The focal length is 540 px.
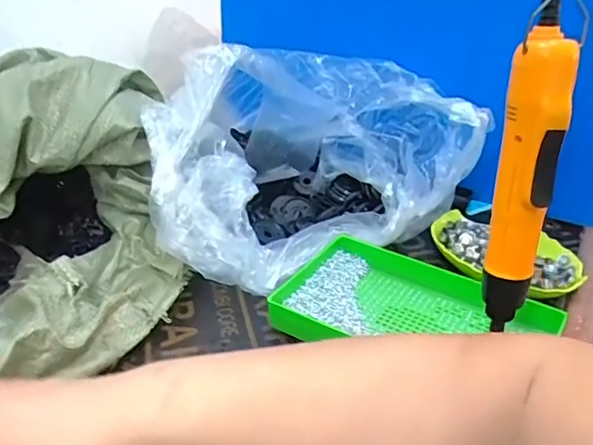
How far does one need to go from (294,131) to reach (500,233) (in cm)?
41.4

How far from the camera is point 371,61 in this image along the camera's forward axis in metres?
0.73

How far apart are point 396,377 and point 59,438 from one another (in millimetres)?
178

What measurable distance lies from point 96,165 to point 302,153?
0.931 ft

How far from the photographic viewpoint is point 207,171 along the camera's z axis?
56.1cm

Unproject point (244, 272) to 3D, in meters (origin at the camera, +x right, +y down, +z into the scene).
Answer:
(-0.051, 0.049, 0.528)

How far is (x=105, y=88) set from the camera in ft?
1.84

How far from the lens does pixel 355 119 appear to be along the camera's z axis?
2.404 ft

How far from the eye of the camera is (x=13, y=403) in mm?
270

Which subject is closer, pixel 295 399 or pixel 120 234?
pixel 295 399

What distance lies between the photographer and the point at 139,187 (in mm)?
593

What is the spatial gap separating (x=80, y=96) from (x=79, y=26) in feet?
1.72

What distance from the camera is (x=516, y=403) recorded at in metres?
0.28

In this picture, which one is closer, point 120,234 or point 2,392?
point 2,392

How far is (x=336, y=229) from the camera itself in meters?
0.62

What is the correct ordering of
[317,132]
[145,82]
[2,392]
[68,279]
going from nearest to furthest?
[2,392]
[68,279]
[145,82]
[317,132]

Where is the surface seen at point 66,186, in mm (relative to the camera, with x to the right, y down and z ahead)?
(-300, -47, 708)

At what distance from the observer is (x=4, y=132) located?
526mm

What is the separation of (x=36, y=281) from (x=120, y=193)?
14.2 centimetres

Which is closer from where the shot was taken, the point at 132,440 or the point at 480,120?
the point at 132,440

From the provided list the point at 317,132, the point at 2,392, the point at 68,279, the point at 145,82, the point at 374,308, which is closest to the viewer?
the point at 2,392

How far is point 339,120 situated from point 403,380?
0.49 metres

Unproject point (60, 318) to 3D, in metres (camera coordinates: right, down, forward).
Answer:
(-0.206, 0.084, 0.473)
